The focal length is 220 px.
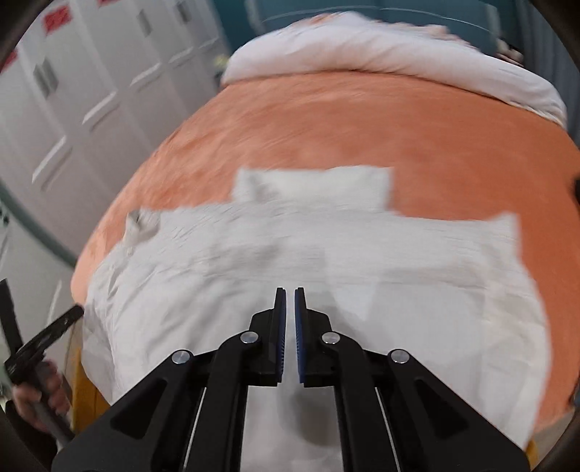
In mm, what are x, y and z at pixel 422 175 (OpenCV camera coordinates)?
(206, -96, 301)

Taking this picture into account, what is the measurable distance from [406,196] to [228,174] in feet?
1.041

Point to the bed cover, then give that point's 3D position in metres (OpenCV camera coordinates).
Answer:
[363,120], at (0.158, -0.256, 0.428)

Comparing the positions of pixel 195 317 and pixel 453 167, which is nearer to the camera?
pixel 195 317

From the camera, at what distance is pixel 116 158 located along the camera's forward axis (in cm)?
88.8

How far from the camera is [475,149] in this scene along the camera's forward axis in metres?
0.310

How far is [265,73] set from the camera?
781 millimetres

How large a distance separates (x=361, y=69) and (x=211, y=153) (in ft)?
2.144

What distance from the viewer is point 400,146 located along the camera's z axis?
351mm

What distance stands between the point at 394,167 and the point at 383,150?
51mm

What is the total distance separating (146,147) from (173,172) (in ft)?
3.023

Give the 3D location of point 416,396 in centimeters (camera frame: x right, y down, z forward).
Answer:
(3.8, 4.8, 4.7)

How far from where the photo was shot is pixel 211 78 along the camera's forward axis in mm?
1429

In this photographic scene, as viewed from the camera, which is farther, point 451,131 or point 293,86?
point 293,86

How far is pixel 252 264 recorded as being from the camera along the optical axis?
0.705 ft

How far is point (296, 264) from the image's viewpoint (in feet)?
0.672

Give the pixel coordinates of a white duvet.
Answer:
(381, 51)

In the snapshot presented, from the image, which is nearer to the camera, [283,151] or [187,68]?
[283,151]

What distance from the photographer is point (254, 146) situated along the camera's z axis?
451mm

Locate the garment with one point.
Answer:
(326, 261)

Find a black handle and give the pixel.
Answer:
(40, 345)
